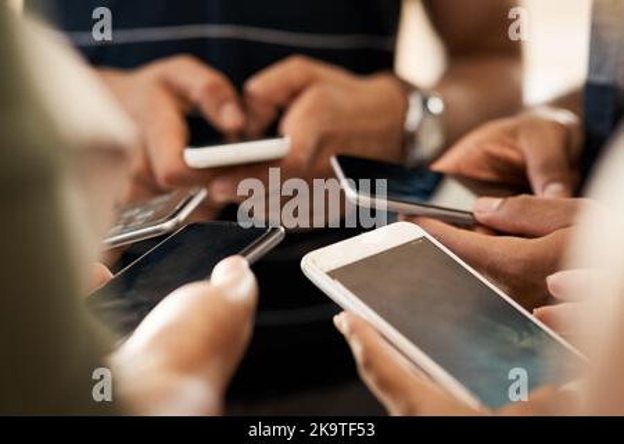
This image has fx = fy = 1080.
Q: Which is at less depth: the black smartphone at 175,269 or the point at 427,47?
A) the point at 427,47
B) the black smartphone at 175,269
A: B
Q: Distance of the wristwatch from camera < 2000 mm?
A) No
B) Yes
A: B
Q: The point at 46,323 and the point at 309,92: which of them is farther from the lens?
A) the point at 46,323
B) the point at 309,92
A: B
Q: Please verify whether the lens is less than 1000 mm from the point at 229,315.
A) Yes
B) No
A: A
Q: What distance is the smartphone at 441,314 from the camera at?
A) 242 mm
B) 492 mm
A: B
Q: How far apart are the black smartphone at 175,269 and the smartphone at 441,314 in real space, point to point?
A) 65 mm
B) 134 mm
A: B
Q: Find the distance between the wristwatch at 423,128 and the point at 46,323.
A) 725 mm
B) 470 mm
A: B
